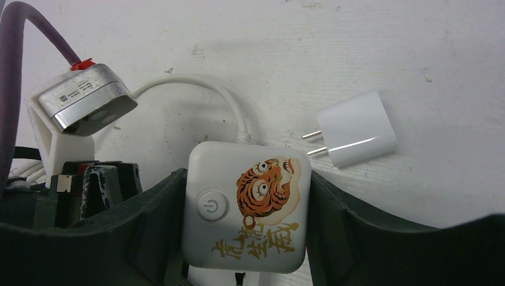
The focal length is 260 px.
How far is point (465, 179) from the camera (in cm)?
16.2
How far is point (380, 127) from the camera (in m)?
0.162
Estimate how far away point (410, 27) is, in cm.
19.2
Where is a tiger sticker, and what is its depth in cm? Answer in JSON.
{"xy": [267, 184], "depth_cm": 10.9}
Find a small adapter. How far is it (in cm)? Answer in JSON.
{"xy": [357, 131], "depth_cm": 16.8}
